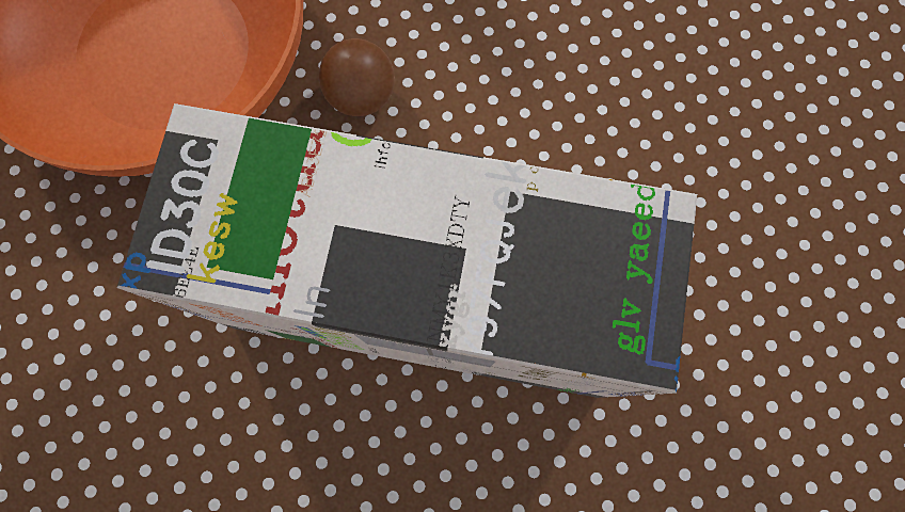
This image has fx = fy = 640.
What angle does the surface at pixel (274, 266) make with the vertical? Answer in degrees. 90
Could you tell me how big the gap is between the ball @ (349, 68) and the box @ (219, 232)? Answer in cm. 5.2
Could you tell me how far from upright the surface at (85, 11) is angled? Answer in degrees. 64
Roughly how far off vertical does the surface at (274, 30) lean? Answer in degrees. 57
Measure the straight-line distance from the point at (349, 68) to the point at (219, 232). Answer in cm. 13.5
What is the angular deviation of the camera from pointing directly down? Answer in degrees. 13
